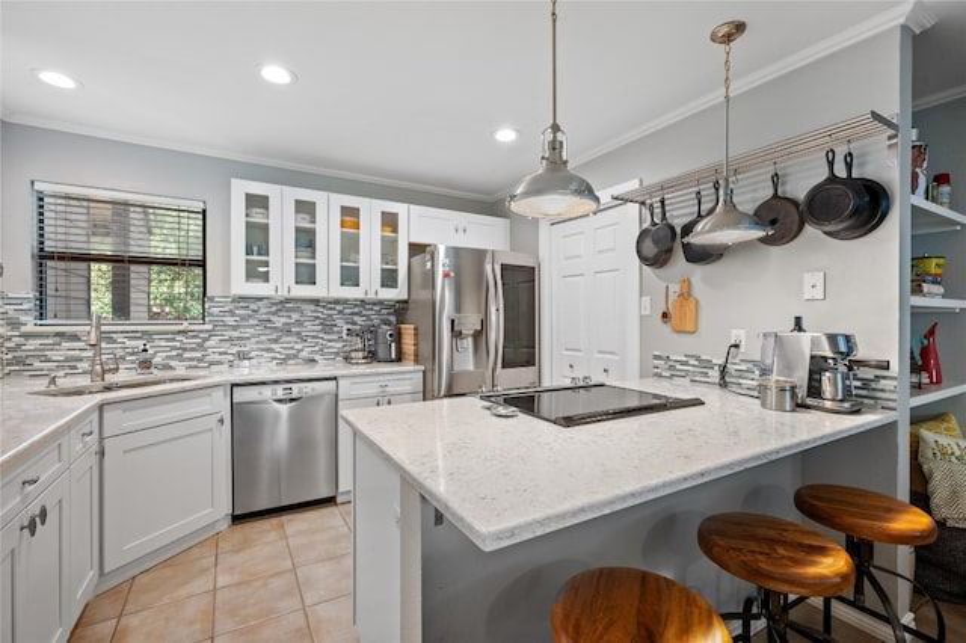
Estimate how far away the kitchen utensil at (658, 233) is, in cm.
254.5
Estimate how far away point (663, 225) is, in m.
2.46
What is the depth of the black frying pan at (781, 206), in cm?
196.8
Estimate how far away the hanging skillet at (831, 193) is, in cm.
175.9
